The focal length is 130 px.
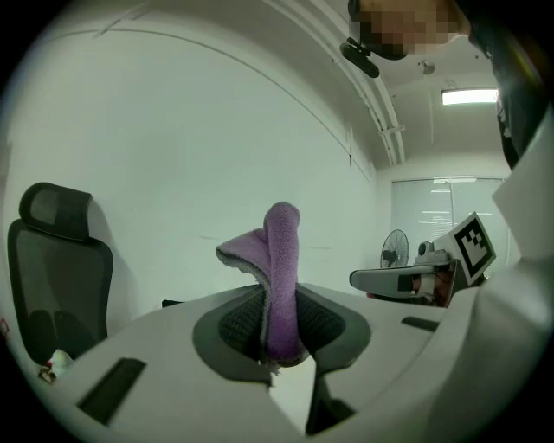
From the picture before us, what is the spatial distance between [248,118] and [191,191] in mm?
491

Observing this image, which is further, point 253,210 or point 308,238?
point 308,238

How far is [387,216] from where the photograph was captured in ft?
6.110

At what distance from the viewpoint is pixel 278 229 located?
0.361 ft

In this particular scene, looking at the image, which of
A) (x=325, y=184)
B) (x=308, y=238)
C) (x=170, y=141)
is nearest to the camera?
(x=170, y=141)

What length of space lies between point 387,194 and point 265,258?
8.848 ft

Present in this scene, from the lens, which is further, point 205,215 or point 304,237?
point 304,237

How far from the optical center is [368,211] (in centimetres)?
172.2

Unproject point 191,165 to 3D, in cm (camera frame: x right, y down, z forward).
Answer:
(-34.9, -22.9, 45.8)

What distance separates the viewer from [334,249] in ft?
3.700

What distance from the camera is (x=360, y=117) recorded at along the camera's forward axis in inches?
57.40

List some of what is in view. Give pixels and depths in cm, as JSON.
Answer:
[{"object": "cloth", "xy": [279, 267], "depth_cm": 10.0}]

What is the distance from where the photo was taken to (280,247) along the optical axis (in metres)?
0.105

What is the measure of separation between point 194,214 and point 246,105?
25.17 inches

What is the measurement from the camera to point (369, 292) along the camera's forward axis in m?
0.136

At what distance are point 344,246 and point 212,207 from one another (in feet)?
4.160

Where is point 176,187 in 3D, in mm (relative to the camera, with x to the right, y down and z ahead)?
(-395, -133, 430)

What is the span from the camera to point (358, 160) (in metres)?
1.485
